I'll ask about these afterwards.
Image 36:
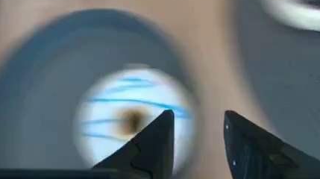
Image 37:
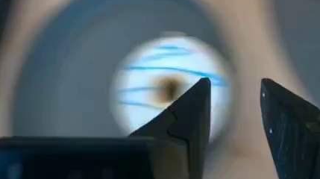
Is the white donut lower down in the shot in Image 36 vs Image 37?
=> Yes.
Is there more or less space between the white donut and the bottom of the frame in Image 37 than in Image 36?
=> More.
